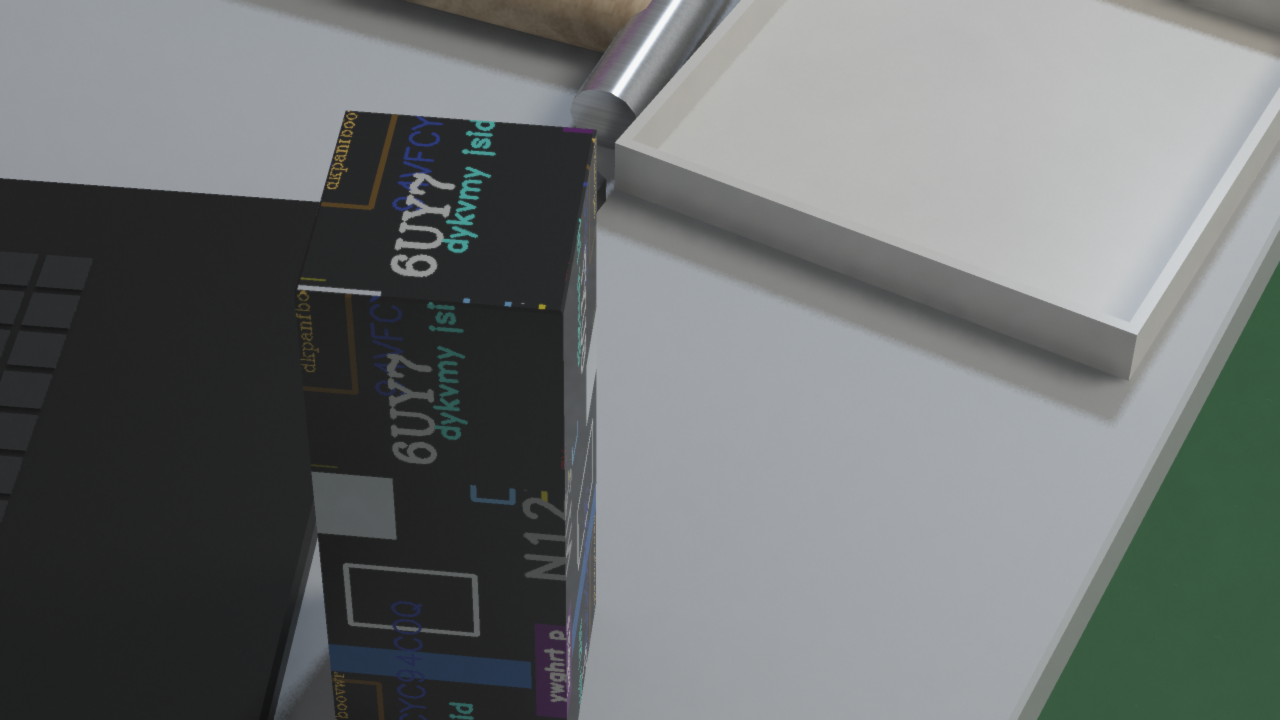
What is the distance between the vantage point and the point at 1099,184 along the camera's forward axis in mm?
1035

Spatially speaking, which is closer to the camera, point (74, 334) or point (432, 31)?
point (74, 334)

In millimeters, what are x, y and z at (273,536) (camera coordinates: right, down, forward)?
(-114, 55, 896)

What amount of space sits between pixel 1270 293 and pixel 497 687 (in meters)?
1.561

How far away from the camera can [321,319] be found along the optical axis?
0.719 m

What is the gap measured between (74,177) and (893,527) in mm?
329

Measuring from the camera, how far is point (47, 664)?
33.77 inches

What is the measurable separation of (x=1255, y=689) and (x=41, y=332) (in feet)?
3.999

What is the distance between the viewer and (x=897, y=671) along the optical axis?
2.871 feet

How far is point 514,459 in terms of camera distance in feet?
2.449

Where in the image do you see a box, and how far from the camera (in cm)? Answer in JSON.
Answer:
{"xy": [454, 415], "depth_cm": 73.8}

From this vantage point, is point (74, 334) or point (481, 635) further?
point (74, 334)

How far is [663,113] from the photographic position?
1039 mm

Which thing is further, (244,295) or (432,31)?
(432,31)

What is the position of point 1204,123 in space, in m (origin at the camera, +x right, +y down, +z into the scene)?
(0.208, -0.087, 1.060)

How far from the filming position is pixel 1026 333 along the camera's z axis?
977mm

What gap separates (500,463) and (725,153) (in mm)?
321

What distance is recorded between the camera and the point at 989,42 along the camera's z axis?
109.4cm
